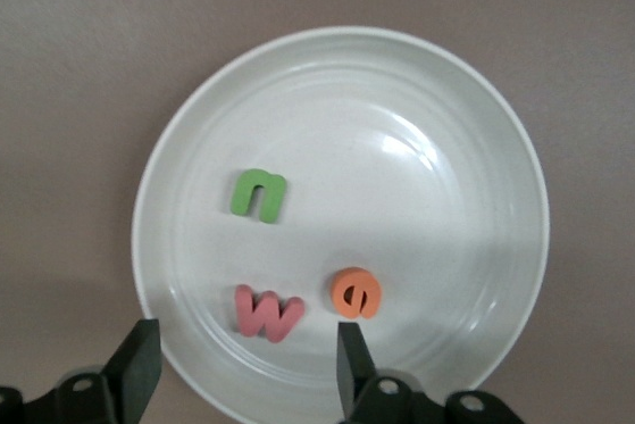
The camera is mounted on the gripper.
Follow the gripper's pointing line: does it get within 50 mm of the beige plate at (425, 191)?
nope
